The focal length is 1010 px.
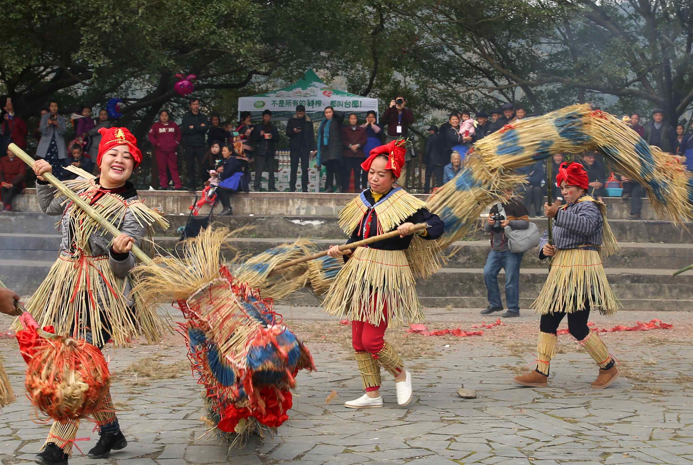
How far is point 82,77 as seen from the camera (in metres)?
20.9

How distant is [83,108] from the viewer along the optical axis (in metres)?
18.5

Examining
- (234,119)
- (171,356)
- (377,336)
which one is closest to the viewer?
(377,336)

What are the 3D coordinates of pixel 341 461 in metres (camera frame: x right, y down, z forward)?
(-0.03, 1.21, 5.32)

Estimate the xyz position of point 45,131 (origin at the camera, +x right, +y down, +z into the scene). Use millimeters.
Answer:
(-5085, -1712, 17291)

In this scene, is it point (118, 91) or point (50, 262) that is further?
point (118, 91)

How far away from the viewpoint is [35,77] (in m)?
20.6

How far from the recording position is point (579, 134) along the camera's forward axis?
6891 millimetres

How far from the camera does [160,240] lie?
49.9 ft

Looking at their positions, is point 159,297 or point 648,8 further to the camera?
point 648,8

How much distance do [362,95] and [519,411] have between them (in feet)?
55.9

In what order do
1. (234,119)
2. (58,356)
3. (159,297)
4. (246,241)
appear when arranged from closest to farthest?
(58,356), (159,297), (246,241), (234,119)

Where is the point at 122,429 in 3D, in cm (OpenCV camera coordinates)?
(-132, 117, 602)

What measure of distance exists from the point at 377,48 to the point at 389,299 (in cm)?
1579

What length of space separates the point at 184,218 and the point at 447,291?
15.5 ft

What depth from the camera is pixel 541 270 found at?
14.2 meters

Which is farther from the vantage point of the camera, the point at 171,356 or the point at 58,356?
the point at 171,356

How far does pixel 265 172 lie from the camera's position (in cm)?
2129

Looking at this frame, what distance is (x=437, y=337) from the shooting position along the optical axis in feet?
33.9

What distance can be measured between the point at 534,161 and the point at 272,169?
37.7 feet

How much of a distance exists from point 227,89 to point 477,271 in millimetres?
11321

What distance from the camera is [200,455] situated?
17.7 feet

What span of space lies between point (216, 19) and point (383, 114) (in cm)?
367
